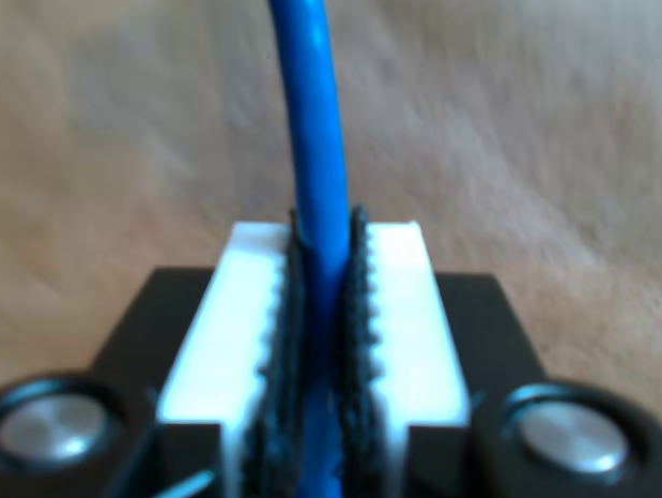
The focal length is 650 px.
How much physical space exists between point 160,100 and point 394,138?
52 mm

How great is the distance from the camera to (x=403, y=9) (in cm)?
13.5

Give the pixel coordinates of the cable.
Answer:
[313,152]

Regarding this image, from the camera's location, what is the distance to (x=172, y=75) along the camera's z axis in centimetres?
14.2

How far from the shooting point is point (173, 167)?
148mm

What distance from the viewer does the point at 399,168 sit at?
14.7 cm

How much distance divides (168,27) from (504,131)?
0.248 feet

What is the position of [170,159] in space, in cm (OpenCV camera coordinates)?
(-3.6, -2.0, 14.8)

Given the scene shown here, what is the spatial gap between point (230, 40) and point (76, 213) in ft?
0.179

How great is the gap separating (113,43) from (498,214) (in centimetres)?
9.3

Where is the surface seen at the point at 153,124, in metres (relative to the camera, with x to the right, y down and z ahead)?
(-0.039, -0.028, 0.146)

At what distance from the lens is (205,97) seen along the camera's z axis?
14.3 centimetres

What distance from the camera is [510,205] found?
14.8 cm

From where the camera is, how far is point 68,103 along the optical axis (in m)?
0.146

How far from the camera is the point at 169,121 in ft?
0.476
